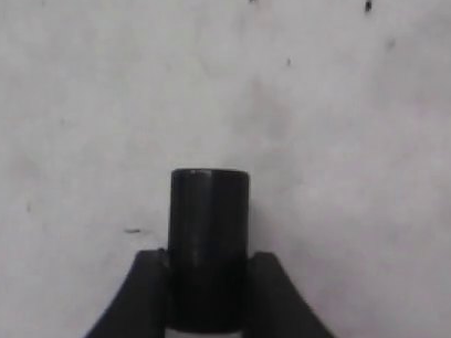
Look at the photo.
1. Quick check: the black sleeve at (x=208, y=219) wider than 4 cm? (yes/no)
No.
